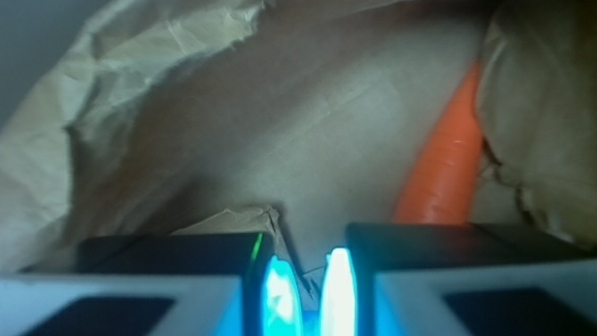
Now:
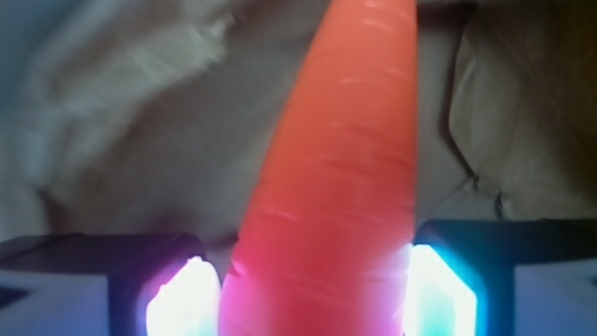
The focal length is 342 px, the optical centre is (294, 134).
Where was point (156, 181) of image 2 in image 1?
[187, 147]
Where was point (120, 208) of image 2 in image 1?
[153, 170]
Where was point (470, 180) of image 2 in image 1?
[492, 167]
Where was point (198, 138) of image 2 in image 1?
[228, 109]
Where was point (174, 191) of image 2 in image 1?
[203, 157]
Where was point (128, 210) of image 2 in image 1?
[160, 172]
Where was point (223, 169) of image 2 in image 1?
[249, 141]
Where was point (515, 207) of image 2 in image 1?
[536, 199]
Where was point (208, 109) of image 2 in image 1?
[239, 82]
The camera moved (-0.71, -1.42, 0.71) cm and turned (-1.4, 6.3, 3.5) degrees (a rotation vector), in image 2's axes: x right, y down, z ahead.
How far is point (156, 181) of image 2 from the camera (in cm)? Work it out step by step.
In image 1: (187, 147)
Lens distortion: small
With the camera's turn undone = (187, 147) rotated by (1.4, -6.3, -3.5) degrees = (145, 147)
Parallax in y = 147 − 181 = -34 px
Pixels from centre = 147 − 134 = 13 px
Depth = (focal length × move down − pixels from centre × move ahead) / parallax = (342 × (-1.42) − 13 × 0.71) / (-34) = (-485.64 − 9.23) / (-34) = -494.87 / (-34) = 14.6 cm
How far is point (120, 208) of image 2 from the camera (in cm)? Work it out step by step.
In image 1: (153, 170)
Lens distortion: small
With the camera's turn undone = (153, 170) rotated by (1.4, -6.3, -3.5) degrees = (110, 173)
Parallax in y = 173 − 208 = -35 px
Pixels from centre = 173 − 134 = 39 px
Depth = (focal length × move down − pixels from centre × move ahead) / parallax = (342 × (-1.42) − 39 × 0.71) / (-35) = (-485.64 − 27.69) / (-35) = -513.33 / (-35) = 14.7 cm
